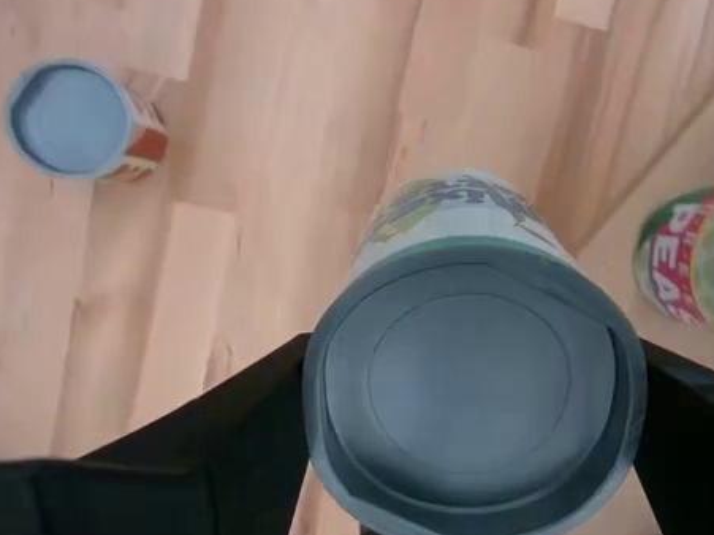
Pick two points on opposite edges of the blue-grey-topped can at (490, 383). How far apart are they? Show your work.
Physical span ≈ 6.1 cm
Opposite edges: (335, 301), (632, 458)
Span in pixels = √((632 − 335)² + (458 − 301)²) = 336 px
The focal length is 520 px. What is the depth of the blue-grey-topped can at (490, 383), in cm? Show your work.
Distance from the camera = focal length × physical span / span in pixels = 520 × 6.1 / 336 = 9.4 cm
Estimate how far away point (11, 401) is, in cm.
34.0
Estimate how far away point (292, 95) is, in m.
0.34
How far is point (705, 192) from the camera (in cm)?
22.3
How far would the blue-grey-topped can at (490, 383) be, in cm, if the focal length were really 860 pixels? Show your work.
Distance from the camera = focal length × physical span / span in pixels = 860 × 6.1 / 336 = 15.6 cm
